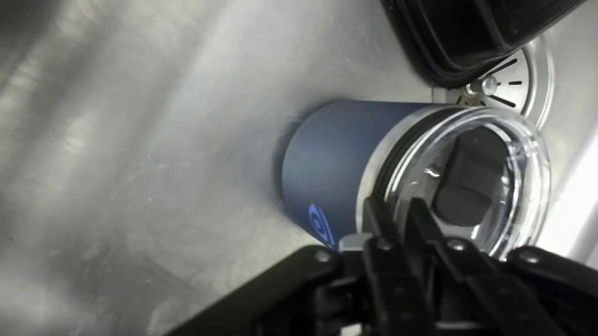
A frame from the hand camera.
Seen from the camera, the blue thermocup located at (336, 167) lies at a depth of 210 mm.
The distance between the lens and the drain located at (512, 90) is 337 mm.
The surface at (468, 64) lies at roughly 283 mm from the camera.
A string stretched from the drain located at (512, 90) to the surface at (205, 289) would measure 271 mm.
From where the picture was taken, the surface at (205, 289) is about 267 mm away.
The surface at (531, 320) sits 86 mm from the camera.
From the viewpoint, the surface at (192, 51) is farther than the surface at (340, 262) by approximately 120 mm.
